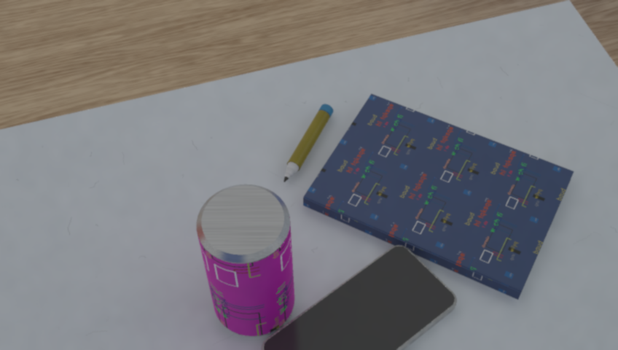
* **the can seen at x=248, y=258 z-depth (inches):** 22
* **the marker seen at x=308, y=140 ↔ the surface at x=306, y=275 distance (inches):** 5
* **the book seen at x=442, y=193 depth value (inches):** 29
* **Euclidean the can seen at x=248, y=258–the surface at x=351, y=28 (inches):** 59
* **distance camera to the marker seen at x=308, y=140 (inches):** 30
